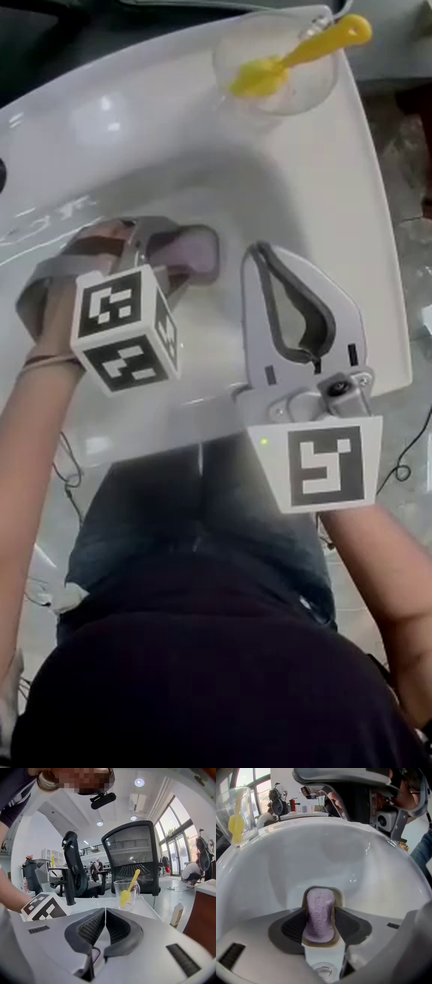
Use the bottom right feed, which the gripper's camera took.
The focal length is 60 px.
<question>Depth reading at the spot at x=308, y=910, in centimetres?</question>
<answer>8.8 centimetres, roughly.</answer>
<question>Check whether the spot at x=345, y=921 lies at a greater depth than the spot at x=331, y=908.</question>
<answer>No</answer>
<question>Quick one: depth of the spot at x=325, y=934, in centimetres?</question>
<answer>I'd estimate 8.0 centimetres.</answer>
